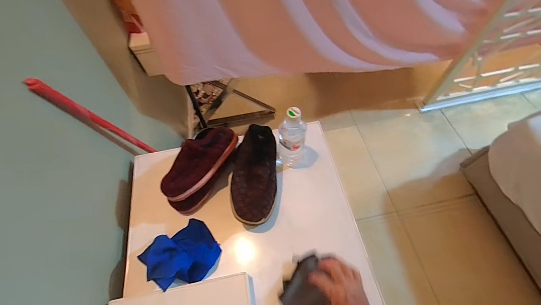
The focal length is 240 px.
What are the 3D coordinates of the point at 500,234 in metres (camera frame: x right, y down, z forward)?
(1.158, 0.410, 1.231)

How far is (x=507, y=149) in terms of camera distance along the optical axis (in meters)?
1.08

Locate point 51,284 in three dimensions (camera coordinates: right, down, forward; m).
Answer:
(-0.388, 0.233, 0.433)

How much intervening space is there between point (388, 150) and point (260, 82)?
100.0cm

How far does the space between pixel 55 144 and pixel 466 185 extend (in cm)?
173.6

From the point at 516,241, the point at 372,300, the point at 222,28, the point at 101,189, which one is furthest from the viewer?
the point at 516,241

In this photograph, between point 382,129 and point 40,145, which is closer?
point 40,145

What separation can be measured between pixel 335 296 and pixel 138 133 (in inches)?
31.75

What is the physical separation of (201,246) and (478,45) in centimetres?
161.3

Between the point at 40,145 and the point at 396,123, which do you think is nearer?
the point at 40,145

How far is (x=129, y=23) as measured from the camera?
3.152ft

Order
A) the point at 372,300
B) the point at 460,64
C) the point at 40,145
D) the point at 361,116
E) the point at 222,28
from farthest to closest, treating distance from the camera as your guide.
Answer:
the point at 361,116
the point at 460,64
the point at 222,28
the point at 372,300
the point at 40,145

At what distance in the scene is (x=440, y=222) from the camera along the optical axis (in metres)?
1.33

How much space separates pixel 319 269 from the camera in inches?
22.12

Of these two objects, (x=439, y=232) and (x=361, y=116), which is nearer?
(x=439, y=232)

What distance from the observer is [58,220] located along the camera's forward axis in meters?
0.47

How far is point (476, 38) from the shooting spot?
120.4cm

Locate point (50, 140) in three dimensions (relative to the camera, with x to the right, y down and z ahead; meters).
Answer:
(-0.445, -0.024, 0.495)

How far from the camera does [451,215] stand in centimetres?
132.1

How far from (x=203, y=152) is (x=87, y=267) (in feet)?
1.13

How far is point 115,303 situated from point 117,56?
847 mm

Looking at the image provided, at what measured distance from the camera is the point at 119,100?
2.576 ft

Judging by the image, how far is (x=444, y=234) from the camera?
132.0cm
